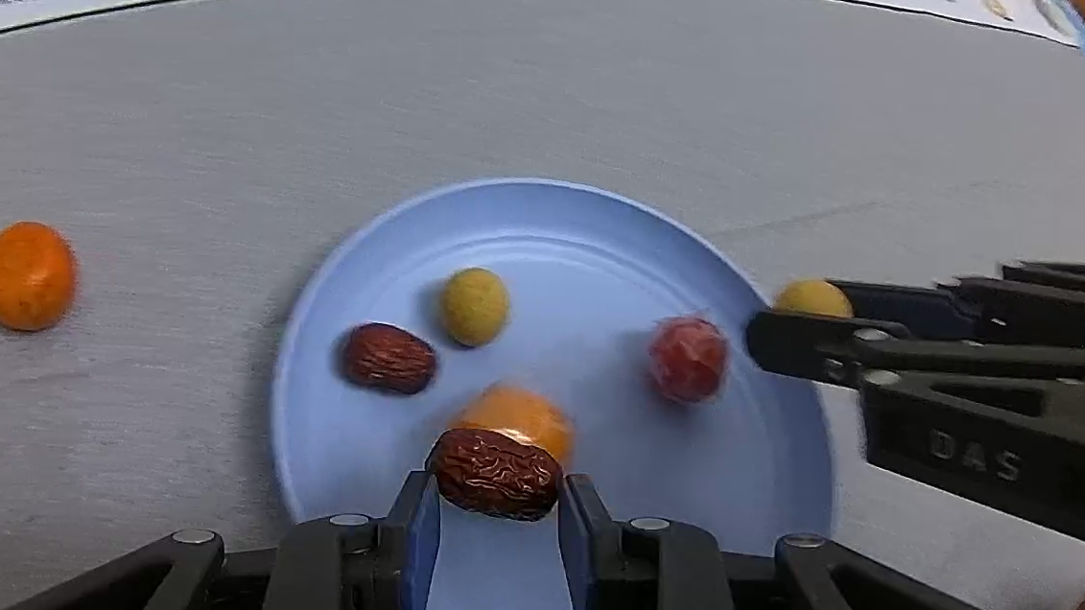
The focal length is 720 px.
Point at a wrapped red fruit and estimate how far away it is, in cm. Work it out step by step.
Location: (688, 359)
Endpoints: (688, 316), (688, 405)
Span in pixels = 405 - 316 = 89 px
Physical span ≈ 3.4 cm
Distance from the camera = focal length · physical span / span in pixels = 720 · 3.4 / 89 = 27.5 cm
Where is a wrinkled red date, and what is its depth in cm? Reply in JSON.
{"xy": [496, 474], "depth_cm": 15.5}
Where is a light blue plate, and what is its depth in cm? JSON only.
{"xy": [774, 474], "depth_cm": 25.9}
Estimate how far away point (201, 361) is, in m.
0.232
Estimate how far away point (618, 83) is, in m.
0.375
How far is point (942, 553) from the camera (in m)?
0.265
